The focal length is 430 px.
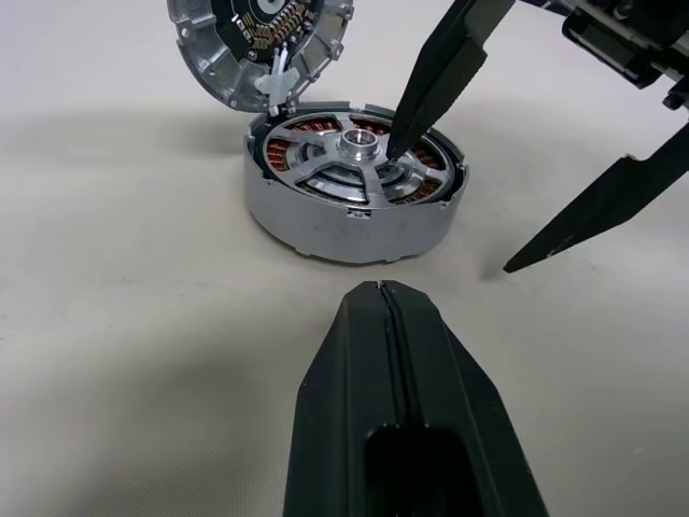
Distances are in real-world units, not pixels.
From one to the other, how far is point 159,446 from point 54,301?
0.063 meters

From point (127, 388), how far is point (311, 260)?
77 mm

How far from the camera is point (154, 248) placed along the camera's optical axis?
0.158 m

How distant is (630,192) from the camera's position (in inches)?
5.16

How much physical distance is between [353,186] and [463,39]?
6.4cm

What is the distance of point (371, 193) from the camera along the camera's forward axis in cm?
16.2

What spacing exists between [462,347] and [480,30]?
12.5cm

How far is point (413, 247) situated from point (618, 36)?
0.095 metres

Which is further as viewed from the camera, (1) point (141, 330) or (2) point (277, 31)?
(2) point (277, 31)

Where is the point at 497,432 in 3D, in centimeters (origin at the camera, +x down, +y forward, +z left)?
(2.5, 6.0, -2.2)

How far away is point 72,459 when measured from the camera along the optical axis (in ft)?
0.326

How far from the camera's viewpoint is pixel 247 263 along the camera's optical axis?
0.523 feet

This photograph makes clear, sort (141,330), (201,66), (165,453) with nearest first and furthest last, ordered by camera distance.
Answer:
1. (165,453)
2. (141,330)
3. (201,66)

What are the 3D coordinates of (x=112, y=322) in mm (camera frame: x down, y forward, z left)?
(20, 130, 71)

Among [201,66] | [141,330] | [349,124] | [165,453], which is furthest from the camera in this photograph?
[349,124]

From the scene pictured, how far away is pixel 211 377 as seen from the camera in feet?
0.394

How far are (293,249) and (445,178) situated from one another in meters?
0.069

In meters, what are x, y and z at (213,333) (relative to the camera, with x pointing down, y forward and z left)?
(0.023, 0.132, 0.040)

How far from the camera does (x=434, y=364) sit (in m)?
0.065

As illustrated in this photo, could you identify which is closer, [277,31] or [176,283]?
[176,283]

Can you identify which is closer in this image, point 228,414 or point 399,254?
point 228,414

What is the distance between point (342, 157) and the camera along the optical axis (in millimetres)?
178

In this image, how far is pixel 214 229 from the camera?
172mm
